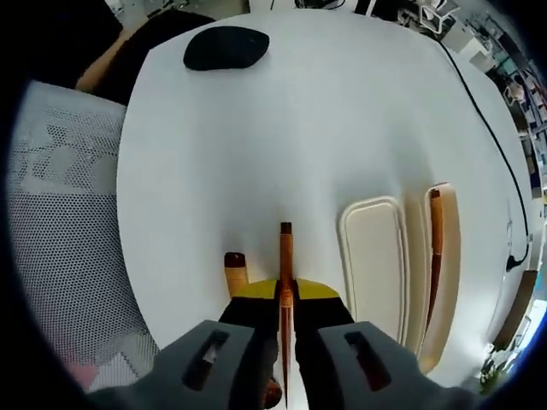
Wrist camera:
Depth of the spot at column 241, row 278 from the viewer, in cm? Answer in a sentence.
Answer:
In this image, the depth of the spot at column 241, row 278 is roughly 11.7 centimetres.
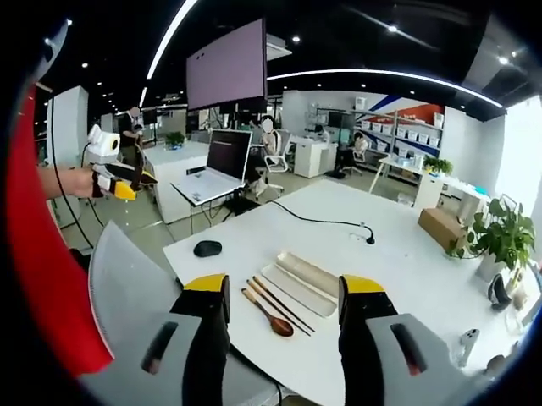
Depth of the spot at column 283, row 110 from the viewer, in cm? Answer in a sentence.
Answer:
In this image, the depth of the spot at column 283, row 110 is roughly 620.8 centimetres.
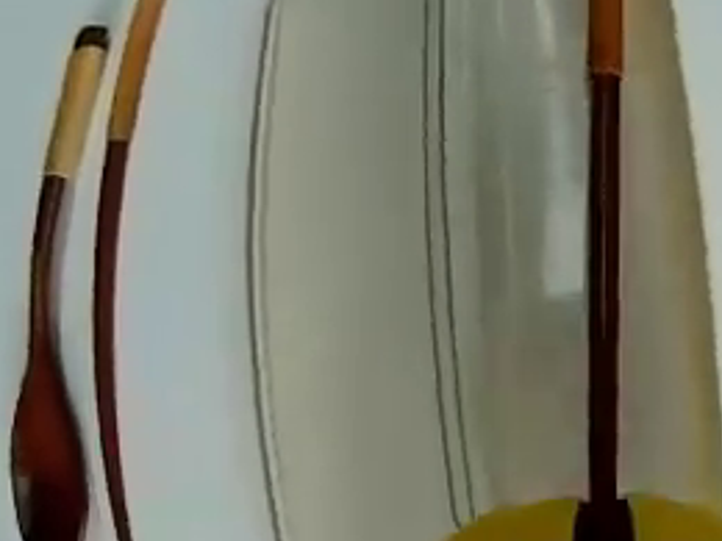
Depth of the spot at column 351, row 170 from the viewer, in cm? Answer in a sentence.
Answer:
In this image, the depth of the spot at column 351, row 170 is roughly 15.4 centimetres.
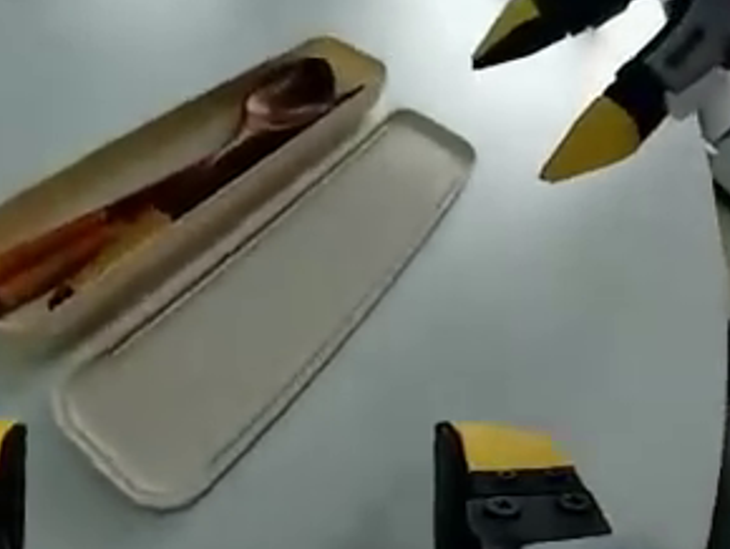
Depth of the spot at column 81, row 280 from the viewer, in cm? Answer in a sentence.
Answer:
In this image, the depth of the spot at column 81, row 280 is roughly 16.3 centimetres.
